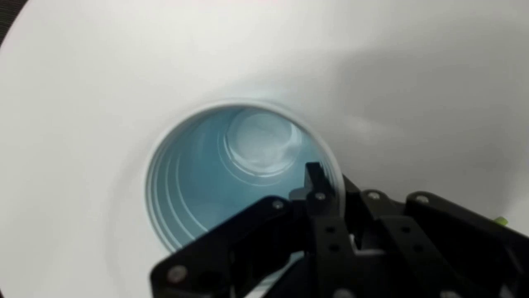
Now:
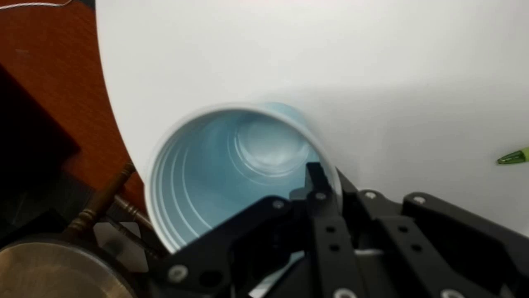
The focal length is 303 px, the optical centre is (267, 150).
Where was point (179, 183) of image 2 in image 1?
moved
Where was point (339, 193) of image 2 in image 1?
on the gripper
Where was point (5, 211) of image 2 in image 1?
out of view
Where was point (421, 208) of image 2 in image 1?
on the gripper
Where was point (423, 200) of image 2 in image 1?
on the gripper
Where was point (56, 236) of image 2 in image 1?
out of view
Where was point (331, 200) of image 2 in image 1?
on the gripper
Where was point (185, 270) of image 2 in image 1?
on the gripper
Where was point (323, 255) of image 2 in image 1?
on the gripper
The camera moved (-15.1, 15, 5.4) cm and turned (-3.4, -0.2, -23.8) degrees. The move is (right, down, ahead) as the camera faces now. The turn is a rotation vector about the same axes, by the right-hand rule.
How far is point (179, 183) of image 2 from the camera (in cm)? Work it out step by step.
Match in image 1: it moved, so can't triangulate
Depth: about 19.4 cm
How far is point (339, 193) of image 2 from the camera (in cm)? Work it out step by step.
Match in image 1: it moves with the camera, so can't triangulate
Depth: about 13.3 cm
